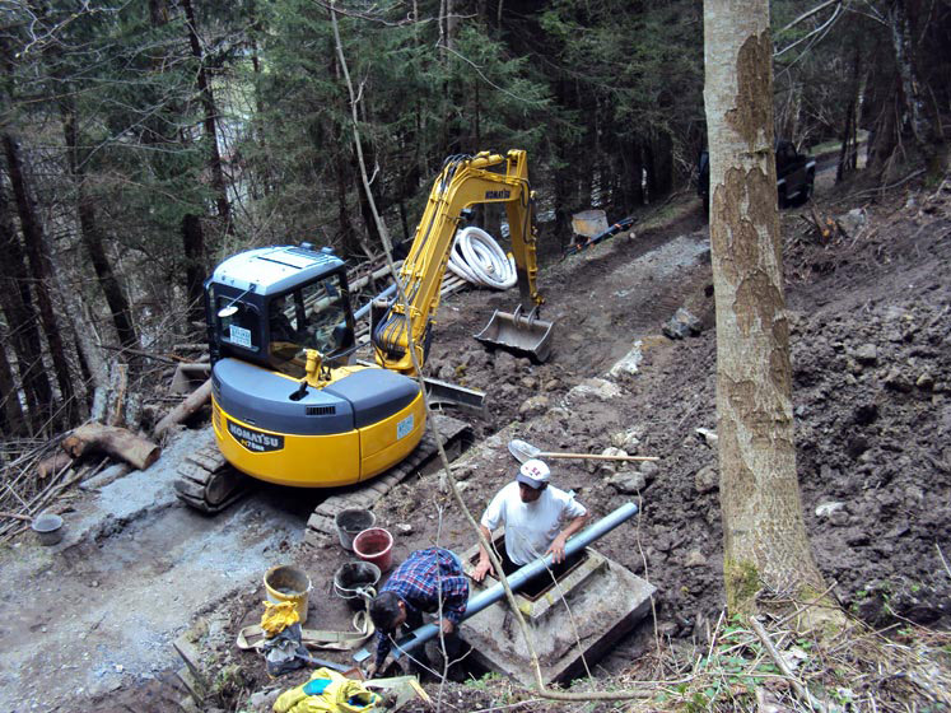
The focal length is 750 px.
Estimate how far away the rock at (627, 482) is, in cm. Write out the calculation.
Edges: (607, 483), (647, 483)
True size ≈ 36.2 cm
Size in the image = 647 - 607 = 40 px
Distance = focal length * true size / size in the image = 750 * 36.2 / 40 = 678.8 cm
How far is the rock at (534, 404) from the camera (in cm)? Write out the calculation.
Edges: (519, 412), (549, 399)
True size ≈ 40.7 cm
Size in the image = sqrt((549 - 519)^2 + (412 - 399)^2) = 33 px
Distance = focal length * true size / size in the image = 750 * 40.7 / 33 = 925.0 cm
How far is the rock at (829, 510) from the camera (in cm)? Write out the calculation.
Edges: (814, 514), (844, 503)
True size ≈ 23.3 cm
Size in the image = sqrt((844 - 814)^2 + (514 - 503)^2) = 32 px
Distance = focal length * true size / size in the image = 750 * 23.3 / 32 = 546.1 cm
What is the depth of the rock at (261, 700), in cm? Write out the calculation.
Edges: (246, 712), (281, 689)
True size ≈ 25.9 cm
Size in the image = sqrt((281 - 246)^2 + (712 - 689)^2) = 42 px
Distance = focal length * true size / size in the image = 750 * 25.9 / 42 = 462.5 cm
